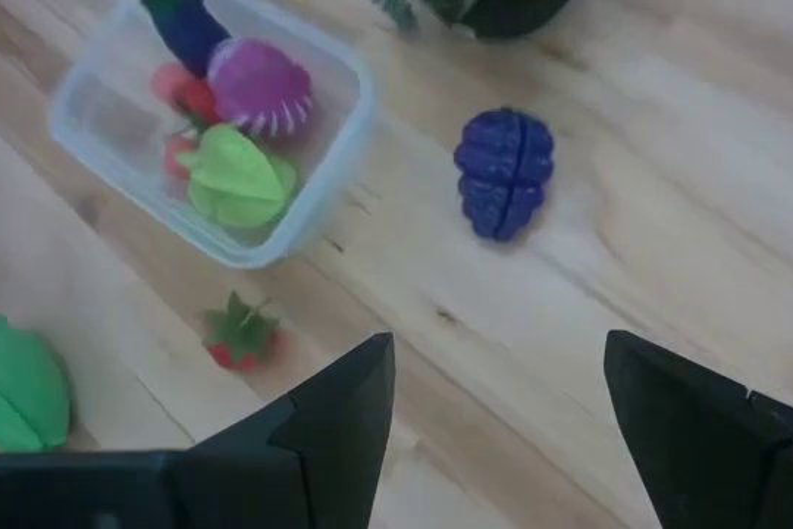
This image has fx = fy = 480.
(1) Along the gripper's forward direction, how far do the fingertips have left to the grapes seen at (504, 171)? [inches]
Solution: 5
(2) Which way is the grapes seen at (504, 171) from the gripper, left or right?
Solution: right
